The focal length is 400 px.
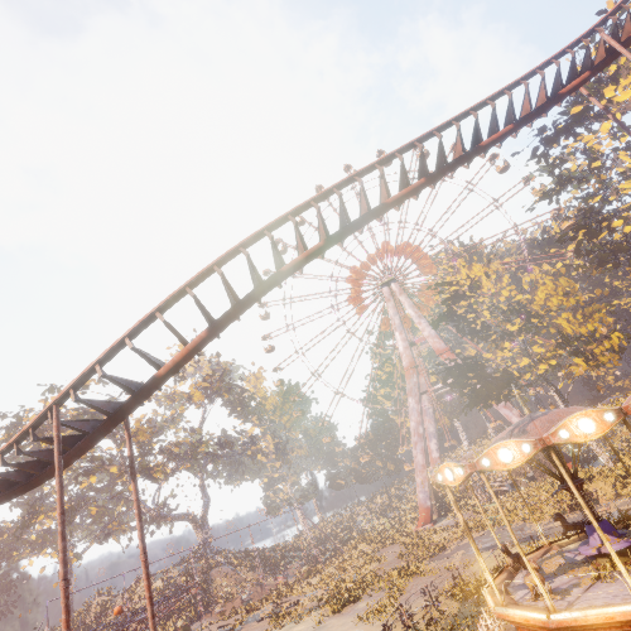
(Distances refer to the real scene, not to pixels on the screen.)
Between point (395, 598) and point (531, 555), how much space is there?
9.13 meters

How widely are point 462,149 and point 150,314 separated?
12.0 metres

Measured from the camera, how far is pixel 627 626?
381 inches

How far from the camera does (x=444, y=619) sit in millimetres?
16923

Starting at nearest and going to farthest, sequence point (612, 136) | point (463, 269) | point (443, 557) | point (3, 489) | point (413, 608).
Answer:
1. point (3, 489)
2. point (413, 608)
3. point (443, 557)
4. point (463, 269)
5. point (612, 136)

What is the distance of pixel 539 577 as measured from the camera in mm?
11622

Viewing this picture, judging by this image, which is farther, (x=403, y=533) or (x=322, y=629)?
(x=403, y=533)

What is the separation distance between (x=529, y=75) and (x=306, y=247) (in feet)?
37.1

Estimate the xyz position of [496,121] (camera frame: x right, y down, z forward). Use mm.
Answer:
(6623, -7177, 14805)

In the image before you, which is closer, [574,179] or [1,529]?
[574,179]

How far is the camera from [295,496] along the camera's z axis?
78.4 m

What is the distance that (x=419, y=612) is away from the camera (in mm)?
19005

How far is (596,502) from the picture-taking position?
2897cm

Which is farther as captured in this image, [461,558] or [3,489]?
[461,558]

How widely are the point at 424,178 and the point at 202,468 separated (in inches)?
1996

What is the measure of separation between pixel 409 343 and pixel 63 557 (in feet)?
149

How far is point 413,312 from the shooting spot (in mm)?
51060

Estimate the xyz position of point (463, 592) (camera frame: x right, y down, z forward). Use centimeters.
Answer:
(616, 1156, 1824)

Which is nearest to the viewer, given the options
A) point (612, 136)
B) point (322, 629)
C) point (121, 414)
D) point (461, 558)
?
point (121, 414)

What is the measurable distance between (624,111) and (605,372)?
36812mm

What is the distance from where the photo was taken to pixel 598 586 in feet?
37.7

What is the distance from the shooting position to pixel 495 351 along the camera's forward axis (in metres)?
31.3

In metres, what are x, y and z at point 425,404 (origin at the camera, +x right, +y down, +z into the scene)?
(13.93, 11.12, 53.43)
